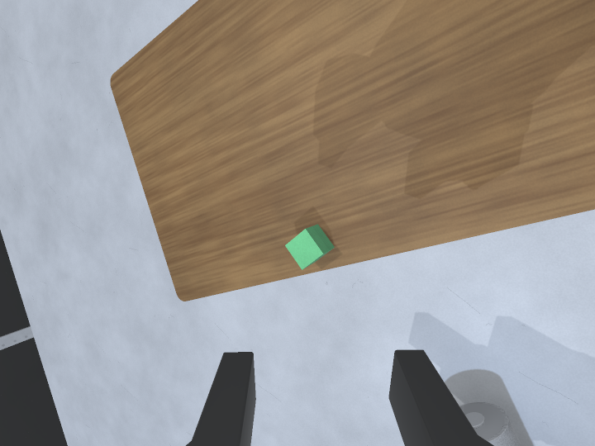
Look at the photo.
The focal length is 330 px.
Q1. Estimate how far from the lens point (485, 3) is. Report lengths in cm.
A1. 15.8 cm

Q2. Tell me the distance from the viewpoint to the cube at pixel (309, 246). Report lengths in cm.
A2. 20.0 cm

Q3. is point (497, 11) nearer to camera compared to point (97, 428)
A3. yes

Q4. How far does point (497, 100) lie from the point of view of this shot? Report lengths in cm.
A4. 16.1 cm

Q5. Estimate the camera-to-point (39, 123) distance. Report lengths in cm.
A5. 35.1 cm

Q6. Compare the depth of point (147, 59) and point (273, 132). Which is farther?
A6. point (147, 59)

